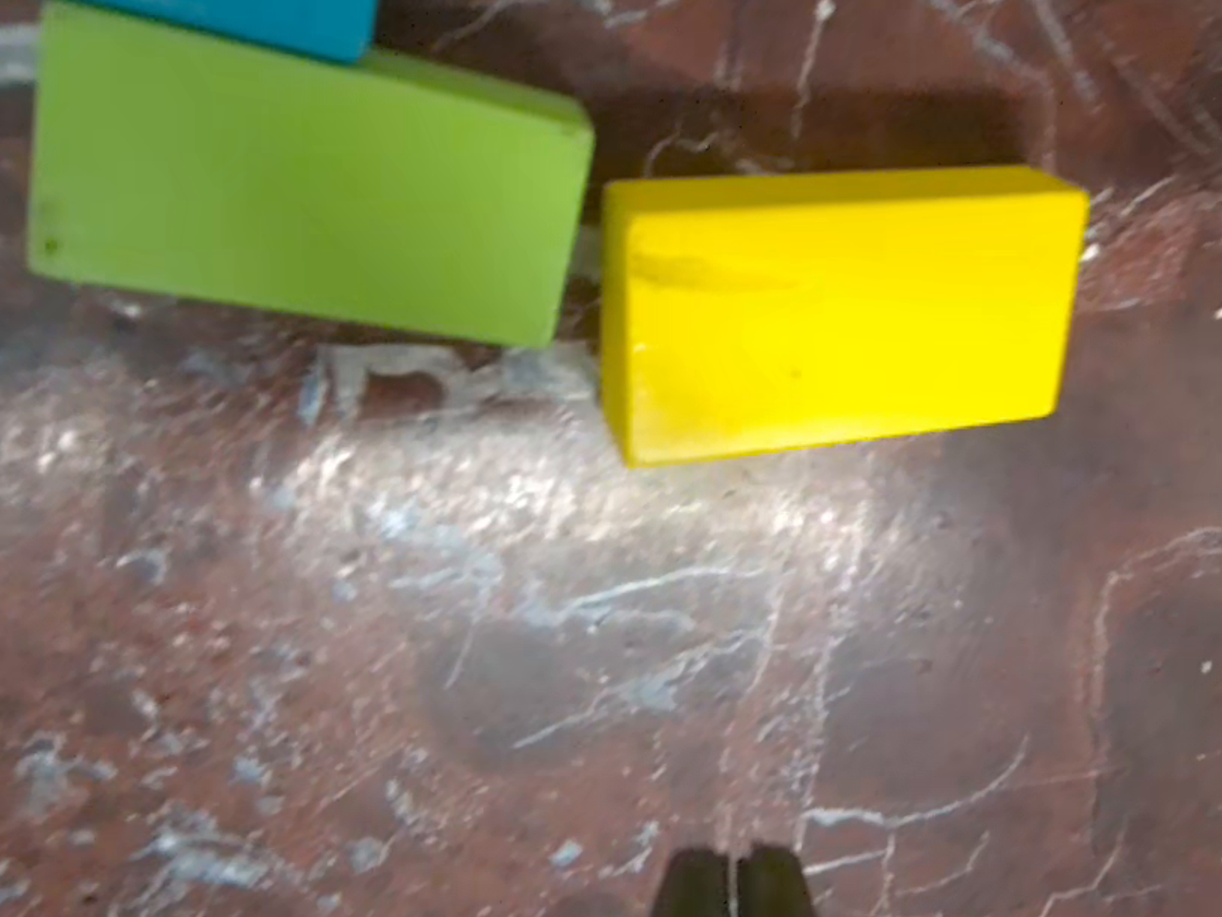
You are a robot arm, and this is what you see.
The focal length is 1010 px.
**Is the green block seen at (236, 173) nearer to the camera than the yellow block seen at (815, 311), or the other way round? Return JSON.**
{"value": "green block"}

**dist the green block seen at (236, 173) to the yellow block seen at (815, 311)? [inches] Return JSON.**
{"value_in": 2.5}

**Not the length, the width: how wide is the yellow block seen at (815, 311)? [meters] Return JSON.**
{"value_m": 0.031}

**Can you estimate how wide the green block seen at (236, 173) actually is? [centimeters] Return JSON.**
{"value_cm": 2.4}

